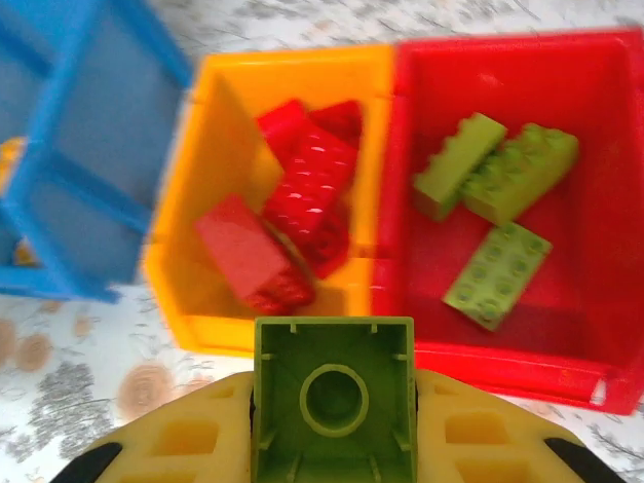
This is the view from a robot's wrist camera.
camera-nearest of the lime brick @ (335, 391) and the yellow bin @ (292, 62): The lime brick
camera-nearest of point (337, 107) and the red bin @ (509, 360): The red bin @ (509, 360)
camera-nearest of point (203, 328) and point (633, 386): Point (633, 386)
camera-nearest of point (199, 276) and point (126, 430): Point (126, 430)
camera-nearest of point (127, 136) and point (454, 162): Point (454, 162)
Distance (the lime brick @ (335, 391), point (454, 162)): 182 millimetres
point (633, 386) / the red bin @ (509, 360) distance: 50 millimetres
